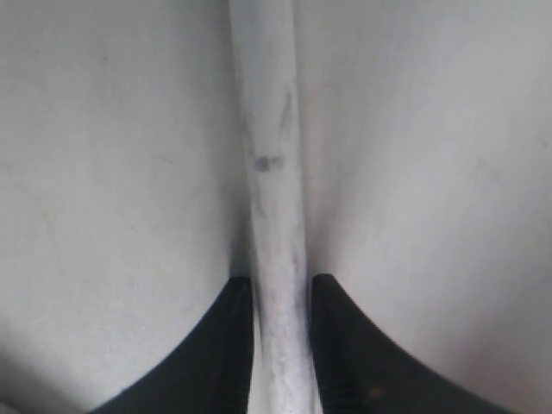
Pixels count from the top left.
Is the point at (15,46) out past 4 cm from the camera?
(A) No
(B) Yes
(B) Yes
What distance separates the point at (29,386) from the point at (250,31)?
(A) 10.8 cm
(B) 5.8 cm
(A) 10.8 cm
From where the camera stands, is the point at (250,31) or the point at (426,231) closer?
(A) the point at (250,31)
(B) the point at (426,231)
(A) the point at (250,31)
